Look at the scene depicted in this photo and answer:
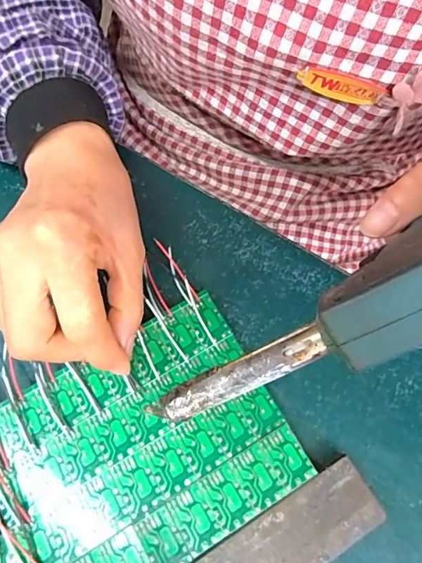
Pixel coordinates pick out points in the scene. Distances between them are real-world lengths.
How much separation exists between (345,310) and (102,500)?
16.0cm

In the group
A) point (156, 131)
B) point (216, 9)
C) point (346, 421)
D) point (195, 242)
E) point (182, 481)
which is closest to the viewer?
point (216, 9)

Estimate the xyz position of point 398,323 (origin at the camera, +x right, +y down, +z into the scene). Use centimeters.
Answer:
(6.2, 1.4, 13.9)

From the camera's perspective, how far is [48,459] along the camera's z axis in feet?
0.719

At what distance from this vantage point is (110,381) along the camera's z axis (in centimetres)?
23.4

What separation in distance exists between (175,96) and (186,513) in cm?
28.5

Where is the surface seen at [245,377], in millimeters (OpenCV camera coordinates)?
(14, 39, 171)

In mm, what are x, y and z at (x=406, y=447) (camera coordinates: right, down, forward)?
(110, 94, 238)

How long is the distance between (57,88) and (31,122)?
0.026 m

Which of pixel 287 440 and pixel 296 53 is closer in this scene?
pixel 296 53

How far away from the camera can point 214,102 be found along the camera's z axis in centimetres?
26.6

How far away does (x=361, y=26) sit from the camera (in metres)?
0.177

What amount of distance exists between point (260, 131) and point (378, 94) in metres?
0.080

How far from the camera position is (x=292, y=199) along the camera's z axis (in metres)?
0.329

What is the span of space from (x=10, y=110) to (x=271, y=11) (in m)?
0.157

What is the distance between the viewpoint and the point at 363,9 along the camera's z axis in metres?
0.172

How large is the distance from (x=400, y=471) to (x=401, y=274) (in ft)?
0.500

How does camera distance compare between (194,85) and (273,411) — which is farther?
(194,85)

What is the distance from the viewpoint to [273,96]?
239mm

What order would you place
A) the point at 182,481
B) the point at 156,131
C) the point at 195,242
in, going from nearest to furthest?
1. the point at 182,481
2. the point at 195,242
3. the point at 156,131

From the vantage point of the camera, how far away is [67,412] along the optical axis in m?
0.227

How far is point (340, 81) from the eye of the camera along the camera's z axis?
0.202 m

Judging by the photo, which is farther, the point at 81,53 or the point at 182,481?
the point at 81,53
